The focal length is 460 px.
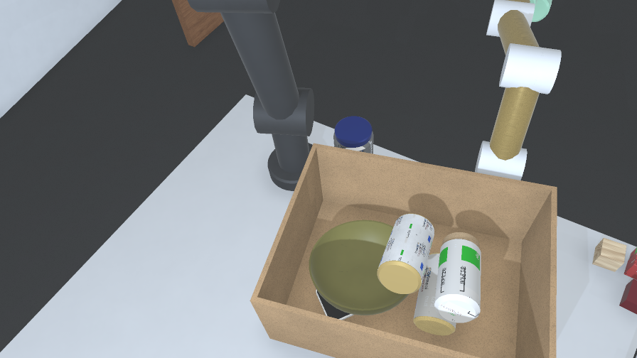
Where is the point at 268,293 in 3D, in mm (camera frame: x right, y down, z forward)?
(-76, 173, 692)

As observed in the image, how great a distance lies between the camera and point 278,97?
73.9 cm

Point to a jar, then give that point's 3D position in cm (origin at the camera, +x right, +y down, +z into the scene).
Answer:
[458,278], at (20.2, 14.4, 65.8)

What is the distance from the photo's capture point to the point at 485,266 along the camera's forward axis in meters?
0.821

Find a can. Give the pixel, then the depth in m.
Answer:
[407,254], 0.663 m

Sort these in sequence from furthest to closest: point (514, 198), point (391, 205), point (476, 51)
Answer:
point (476, 51) → point (391, 205) → point (514, 198)

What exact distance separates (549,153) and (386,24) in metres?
1.141

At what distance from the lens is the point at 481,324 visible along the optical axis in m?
0.761

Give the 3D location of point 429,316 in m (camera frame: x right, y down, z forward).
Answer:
(0.173, 0.214, 0.711)

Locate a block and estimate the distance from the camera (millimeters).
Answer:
(609, 254), 780 millimeters

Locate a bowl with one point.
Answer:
(353, 268)

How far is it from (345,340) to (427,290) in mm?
170

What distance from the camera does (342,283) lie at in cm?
80.5

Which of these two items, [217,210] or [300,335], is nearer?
[300,335]

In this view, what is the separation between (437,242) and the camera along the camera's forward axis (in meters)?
0.857

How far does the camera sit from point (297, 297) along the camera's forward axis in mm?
815

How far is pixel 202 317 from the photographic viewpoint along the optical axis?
0.810 m

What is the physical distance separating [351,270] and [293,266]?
10.6cm

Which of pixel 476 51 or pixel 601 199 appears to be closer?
pixel 601 199

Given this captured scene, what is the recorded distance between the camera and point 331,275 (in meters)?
0.809

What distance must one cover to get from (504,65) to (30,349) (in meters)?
0.923
